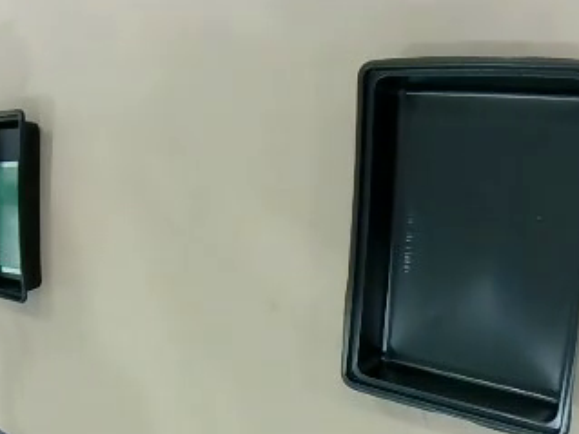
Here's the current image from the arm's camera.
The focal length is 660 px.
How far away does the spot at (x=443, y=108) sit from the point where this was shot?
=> About 366 mm
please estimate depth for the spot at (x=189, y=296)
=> About 494 mm
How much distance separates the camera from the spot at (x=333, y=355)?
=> About 417 mm
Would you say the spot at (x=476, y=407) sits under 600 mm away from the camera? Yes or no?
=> Yes
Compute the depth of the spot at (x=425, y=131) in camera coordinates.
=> About 372 mm
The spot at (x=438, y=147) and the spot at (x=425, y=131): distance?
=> About 12 mm
